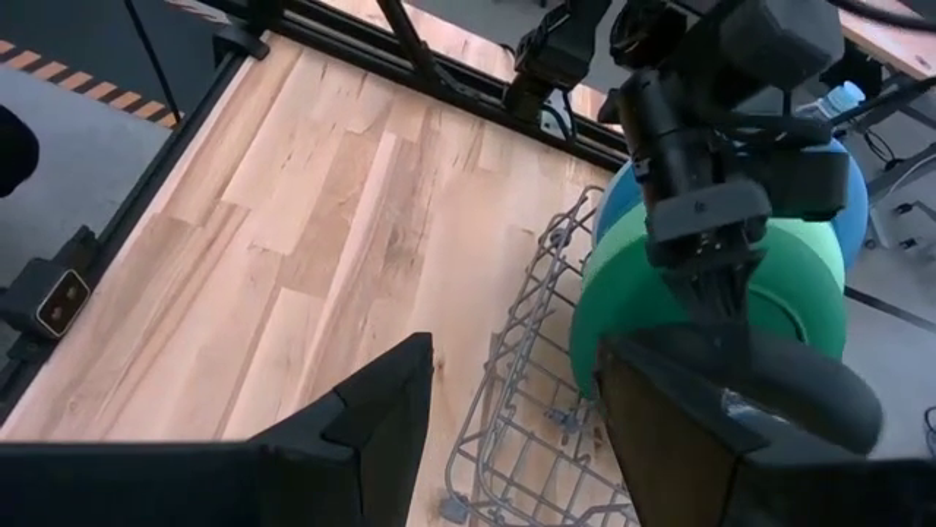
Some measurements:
Would the hand remain short of the green plate @ 794,300 following a 510 mm forward move along its axis?

No.

Is the green plate @ 794,300 further left than the gripper is?

No.

